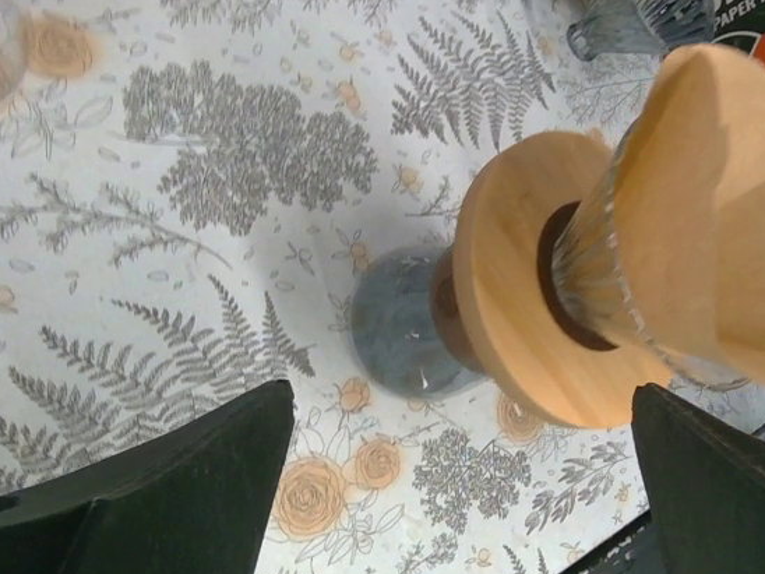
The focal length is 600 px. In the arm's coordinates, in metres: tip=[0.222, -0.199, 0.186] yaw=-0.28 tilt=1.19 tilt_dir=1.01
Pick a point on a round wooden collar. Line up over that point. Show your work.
Round wooden collar: at (574, 381)
Going straight down, the gripper lands at: (256, 425)
Gap right in the image ~ 0.076 m
Gap up in the image ~ 0.012 m
Image right, in the arm's axes = (cos(yaw), sin(yaw)) = (cos(-0.28), sin(-0.28)) = (0.961, -0.276)
Image up, in the arm's axes = (-sin(yaw), cos(yaw)) = (0.276, 0.961)
Move = gap right * image right + gap up * image up = 0.076 * (0.961, -0.276) + 0.012 * (0.276, 0.961) = (0.076, -0.009) m
Target = tip + move = (0.222, -0.199) + (0.076, -0.009) = (0.298, -0.208) m
Length of the move = sqrt(0.076**2 + (-0.009)**2) = 0.077 m
Lined up already (within 0.02 m)? 0.077 >= 0.02, so no
